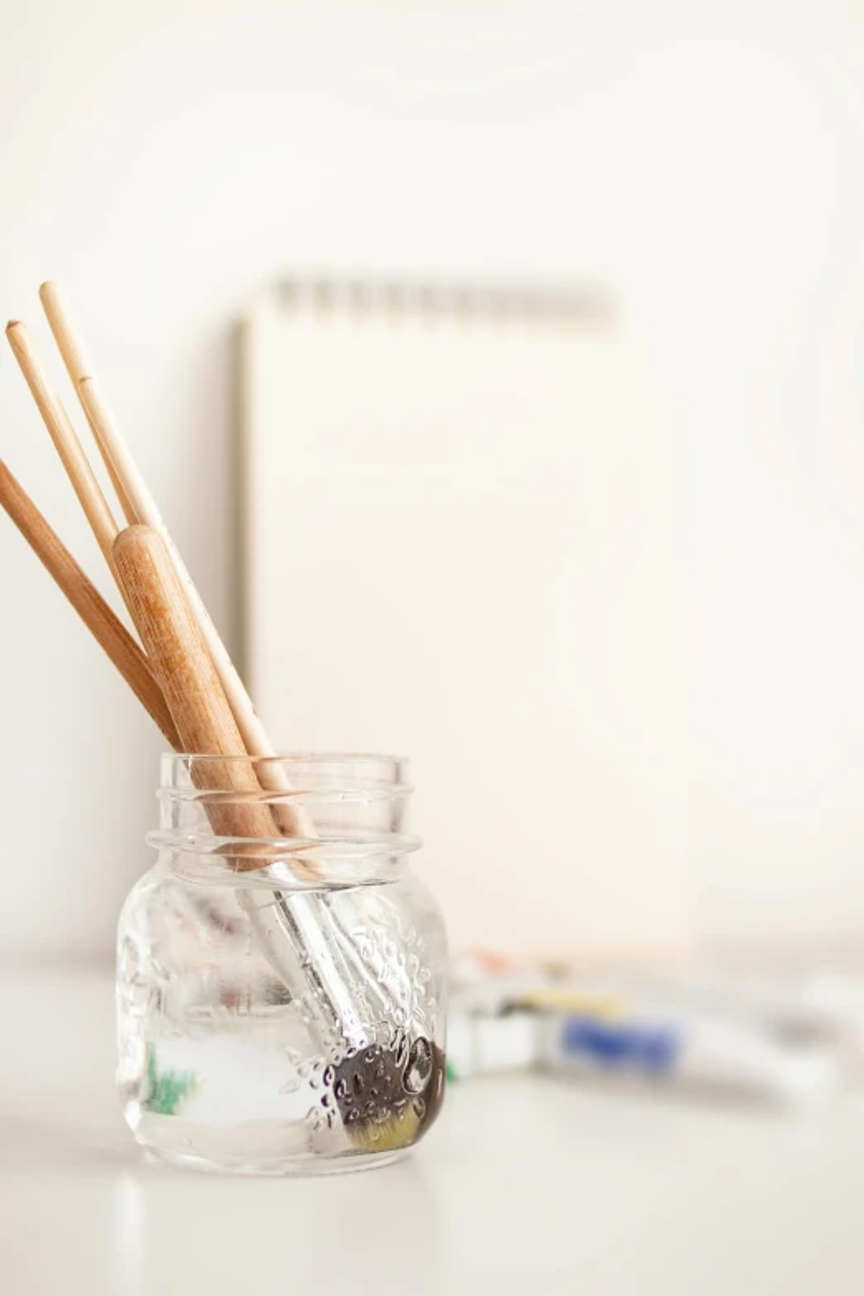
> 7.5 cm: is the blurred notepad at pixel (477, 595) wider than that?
Yes
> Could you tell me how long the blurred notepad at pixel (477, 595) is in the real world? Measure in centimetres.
24.0 cm
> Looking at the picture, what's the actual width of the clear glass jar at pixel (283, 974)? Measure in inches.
2.7 in
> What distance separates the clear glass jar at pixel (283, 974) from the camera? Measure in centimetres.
46.9 cm
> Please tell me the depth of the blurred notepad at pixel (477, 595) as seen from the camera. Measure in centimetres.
78.6 cm
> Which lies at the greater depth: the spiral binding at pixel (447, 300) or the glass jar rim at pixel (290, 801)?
The spiral binding
